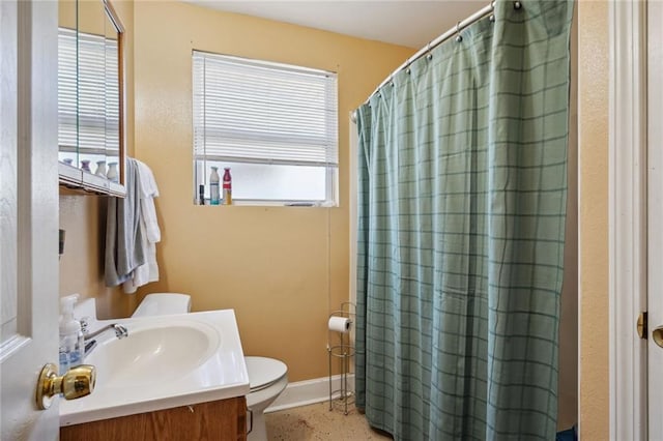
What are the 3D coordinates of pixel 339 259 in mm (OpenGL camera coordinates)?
(51, -257, -2195)

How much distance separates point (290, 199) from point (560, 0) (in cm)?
162

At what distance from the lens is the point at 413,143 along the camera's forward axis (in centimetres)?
153

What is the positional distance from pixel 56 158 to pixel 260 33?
1.78 meters

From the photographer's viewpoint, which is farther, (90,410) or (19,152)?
(90,410)

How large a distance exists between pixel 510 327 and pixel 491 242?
0.89ft

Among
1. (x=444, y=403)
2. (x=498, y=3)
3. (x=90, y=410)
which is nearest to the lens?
(x=90, y=410)

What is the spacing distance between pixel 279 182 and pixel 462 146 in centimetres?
124

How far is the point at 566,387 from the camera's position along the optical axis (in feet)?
4.03

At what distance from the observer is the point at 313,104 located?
7.14ft

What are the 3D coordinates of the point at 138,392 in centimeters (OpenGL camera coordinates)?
(-45, -40, -77)

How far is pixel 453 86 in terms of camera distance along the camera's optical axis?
128 cm

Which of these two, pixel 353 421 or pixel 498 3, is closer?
pixel 498 3

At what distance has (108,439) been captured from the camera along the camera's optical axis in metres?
0.73

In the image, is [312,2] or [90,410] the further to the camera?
[312,2]

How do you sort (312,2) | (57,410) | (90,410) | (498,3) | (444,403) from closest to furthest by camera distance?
(57,410) → (90,410) → (498,3) → (444,403) → (312,2)

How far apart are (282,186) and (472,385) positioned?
151 cm

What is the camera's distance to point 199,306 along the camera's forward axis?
190 cm

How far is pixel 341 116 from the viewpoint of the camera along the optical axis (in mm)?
2203

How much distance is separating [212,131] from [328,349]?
1.55m

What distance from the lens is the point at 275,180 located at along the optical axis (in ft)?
7.06

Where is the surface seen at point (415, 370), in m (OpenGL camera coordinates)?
(0.39, -0.69, -1.53)

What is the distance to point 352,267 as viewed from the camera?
2170 mm
